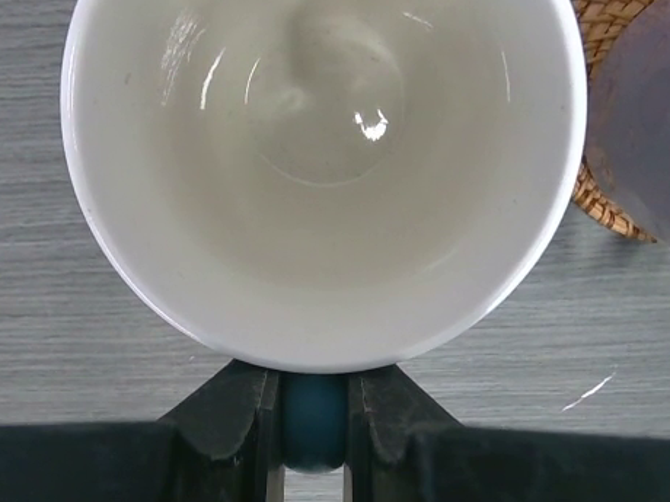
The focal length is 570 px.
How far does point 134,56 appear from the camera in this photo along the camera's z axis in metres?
0.097

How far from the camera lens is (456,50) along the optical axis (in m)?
0.116

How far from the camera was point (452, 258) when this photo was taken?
0.345 ft

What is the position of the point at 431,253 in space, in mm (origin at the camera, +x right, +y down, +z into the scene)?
(18, 1, 110)

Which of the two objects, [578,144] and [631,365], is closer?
[578,144]

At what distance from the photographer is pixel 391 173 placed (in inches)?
5.60

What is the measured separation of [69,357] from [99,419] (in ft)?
0.099

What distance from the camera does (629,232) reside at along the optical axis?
204 millimetres

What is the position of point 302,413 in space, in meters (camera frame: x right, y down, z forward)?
(-0.006, 0.029, 0.101)

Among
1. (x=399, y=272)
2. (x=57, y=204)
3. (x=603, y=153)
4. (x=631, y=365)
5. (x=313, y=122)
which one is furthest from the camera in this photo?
(x=631, y=365)

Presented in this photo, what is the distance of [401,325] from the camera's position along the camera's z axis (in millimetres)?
100

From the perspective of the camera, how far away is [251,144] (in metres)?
0.144

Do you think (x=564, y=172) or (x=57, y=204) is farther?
(x=57, y=204)

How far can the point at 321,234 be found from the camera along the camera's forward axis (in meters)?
0.129

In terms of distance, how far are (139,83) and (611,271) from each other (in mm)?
182

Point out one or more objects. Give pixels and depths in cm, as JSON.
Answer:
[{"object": "blue cup", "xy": [315, 425], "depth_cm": 10.0}, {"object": "coasters", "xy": [625, 0], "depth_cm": 18.3}]

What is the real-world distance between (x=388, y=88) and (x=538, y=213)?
6.8cm

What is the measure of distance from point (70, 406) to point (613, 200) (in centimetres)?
21.5
